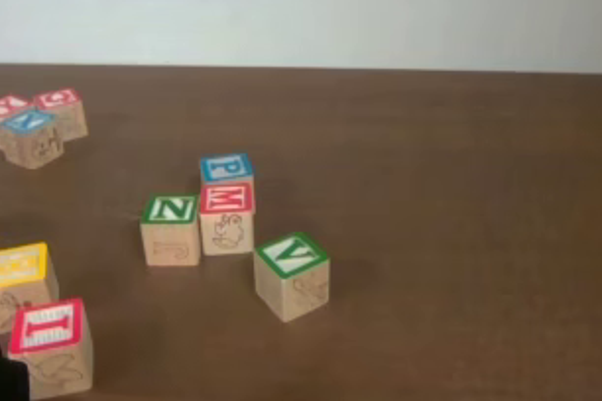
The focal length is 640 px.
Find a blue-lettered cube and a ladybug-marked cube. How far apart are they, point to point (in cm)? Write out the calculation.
Blue-lettered cube: pixel (32, 142), depth ~ 45.5 cm
Ladybug-marked cube: pixel (290, 262), depth ~ 32.9 cm
Gap across the image ~ 20.0 cm
Depth gap = 45.5 - 32.9 = 12.6 cm
Straight-line distance = sqrt(gap across the image**2 + depth gap**2) = sqrt(20.0**2 + 12.6**2) = 23.6 cm
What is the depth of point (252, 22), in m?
0.607
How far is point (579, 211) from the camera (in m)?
0.425
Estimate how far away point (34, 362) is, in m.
0.278
